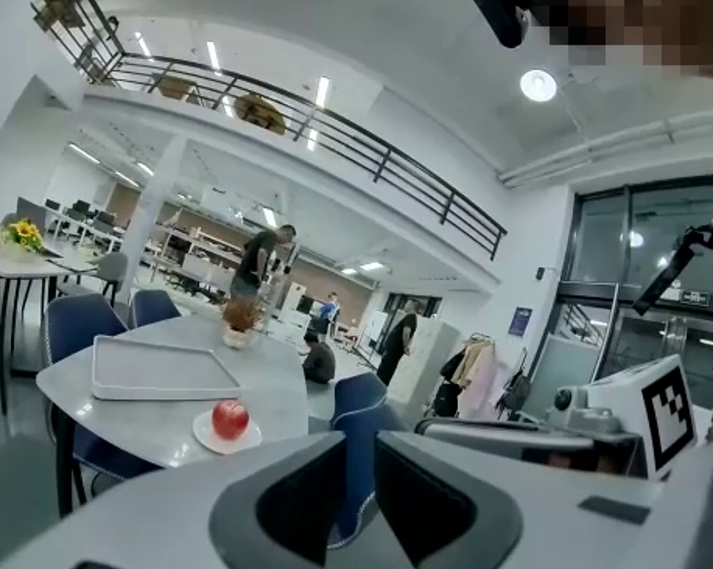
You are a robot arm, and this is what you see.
The distance between the lens and pixel (243, 347) is 0.99 m.
The range from the camera to pixel (456, 375) is 3.13 m.
The front-to-back separation from pixel (282, 145) back to pixel (403, 369) is 1.68 m.
Pixel (332, 266) lies at roughly 6.23 m from the camera.
